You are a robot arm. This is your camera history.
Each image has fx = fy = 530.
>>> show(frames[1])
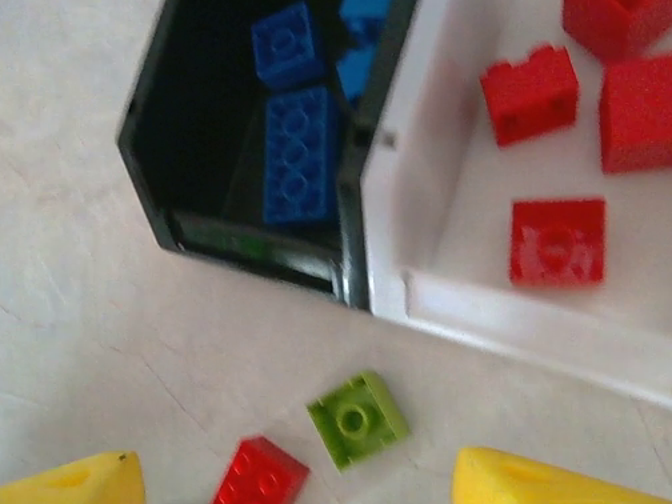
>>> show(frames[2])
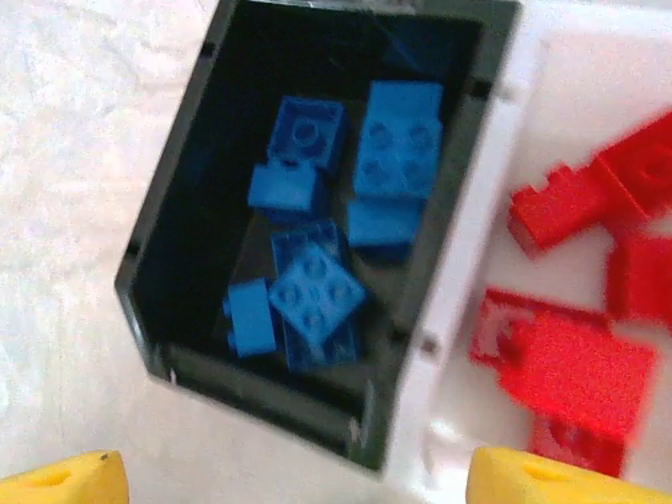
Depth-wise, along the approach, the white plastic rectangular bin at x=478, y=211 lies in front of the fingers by four inches.
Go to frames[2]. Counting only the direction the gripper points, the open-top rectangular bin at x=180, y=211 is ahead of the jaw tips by six inches.
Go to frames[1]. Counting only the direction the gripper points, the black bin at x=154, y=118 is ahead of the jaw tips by seven inches.
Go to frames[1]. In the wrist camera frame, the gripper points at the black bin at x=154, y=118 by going up.
